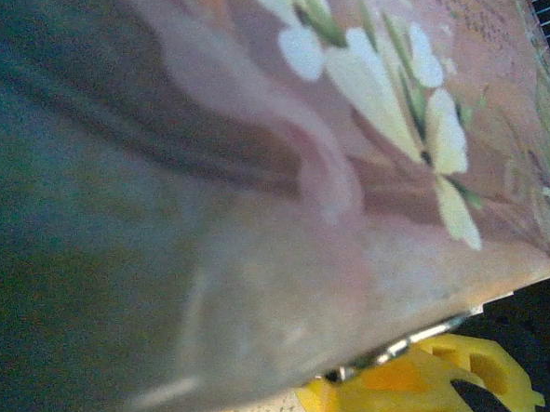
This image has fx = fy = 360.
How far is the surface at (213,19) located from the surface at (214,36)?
4 mm

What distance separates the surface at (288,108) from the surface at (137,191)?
32 mm

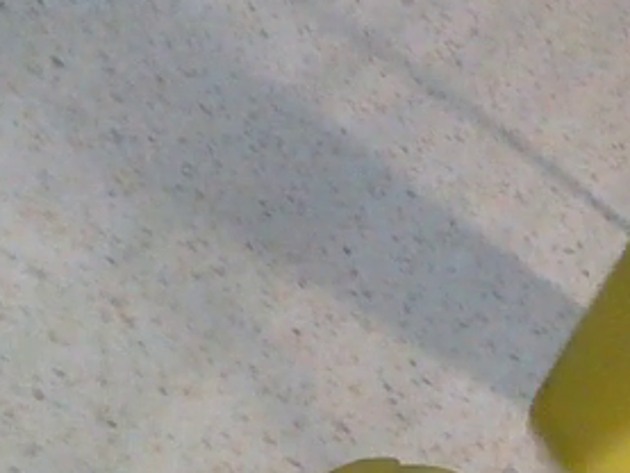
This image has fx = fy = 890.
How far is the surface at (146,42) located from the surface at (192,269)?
101 mm

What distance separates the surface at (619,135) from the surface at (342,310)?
238 mm

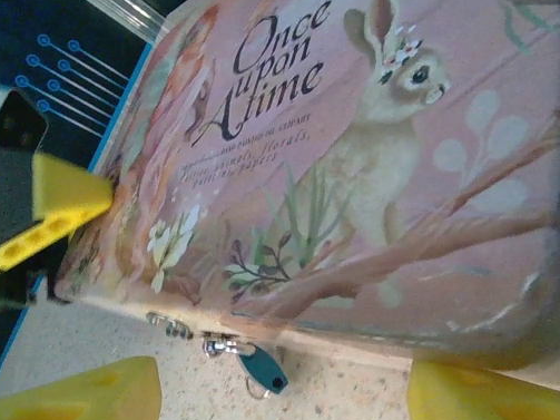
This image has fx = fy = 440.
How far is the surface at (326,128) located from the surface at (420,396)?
66 mm

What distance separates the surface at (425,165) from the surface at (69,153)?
715 mm

